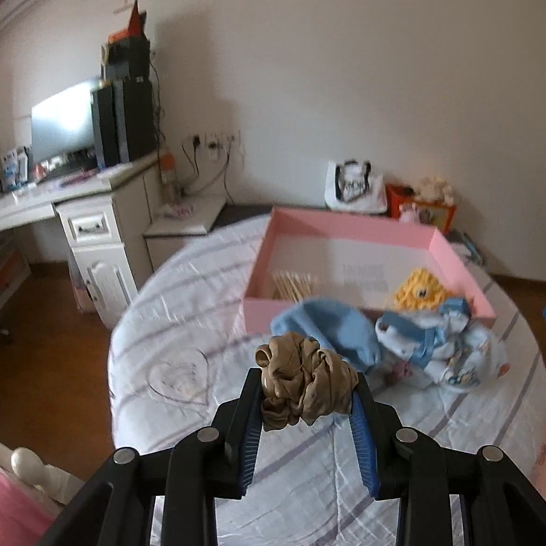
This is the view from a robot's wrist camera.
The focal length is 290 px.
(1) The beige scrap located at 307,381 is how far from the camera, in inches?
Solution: 4.4 inches.
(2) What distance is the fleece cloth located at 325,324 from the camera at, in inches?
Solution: 11.5 inches.
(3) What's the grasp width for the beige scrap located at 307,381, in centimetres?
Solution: 3.8 centimetres.
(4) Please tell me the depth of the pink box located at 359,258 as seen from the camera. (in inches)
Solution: 19.5 inches.
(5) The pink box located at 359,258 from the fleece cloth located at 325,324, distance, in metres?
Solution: 0.237 metres.
